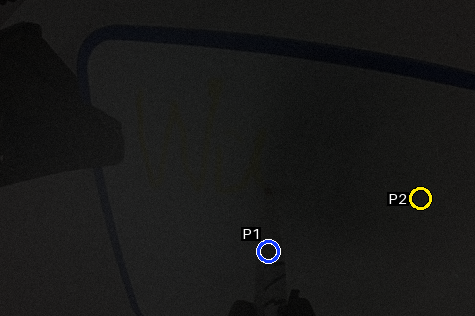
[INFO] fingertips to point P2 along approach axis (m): 0.049
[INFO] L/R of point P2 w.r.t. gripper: right
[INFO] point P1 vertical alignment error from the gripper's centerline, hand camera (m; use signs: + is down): -0.005
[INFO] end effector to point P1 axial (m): 0.022
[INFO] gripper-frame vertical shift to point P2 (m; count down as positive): -0.004
